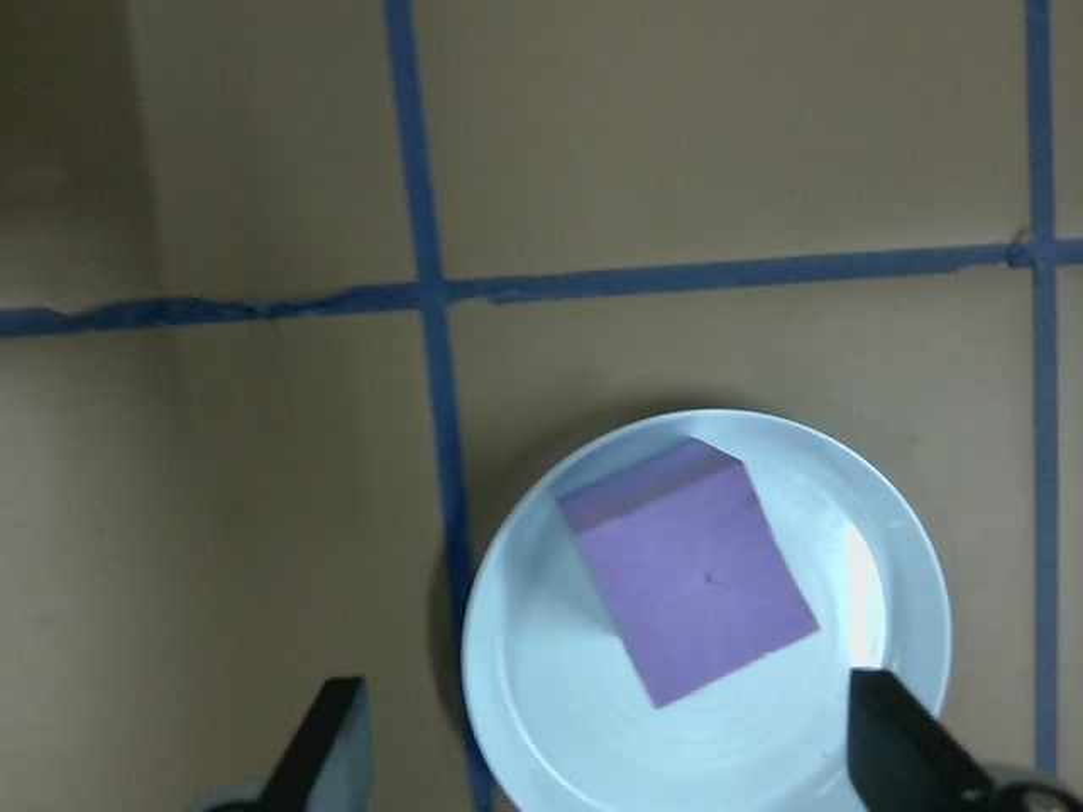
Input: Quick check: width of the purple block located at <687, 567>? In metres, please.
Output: The real width of the purple block located at <687, 567> is roughly 0.062 metres.
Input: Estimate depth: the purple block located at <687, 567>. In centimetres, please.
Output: From the lens, the purple block located at <687, 567> is about 26.4 centimetres away.
